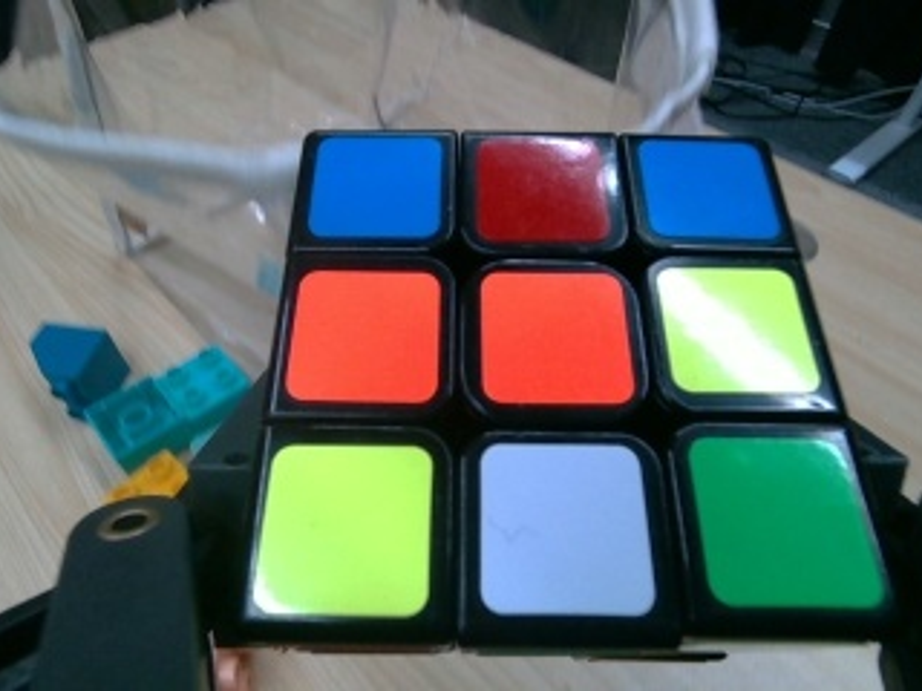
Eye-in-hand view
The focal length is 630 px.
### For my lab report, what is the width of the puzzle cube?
63 millimetres.

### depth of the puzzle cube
69 millimetres.

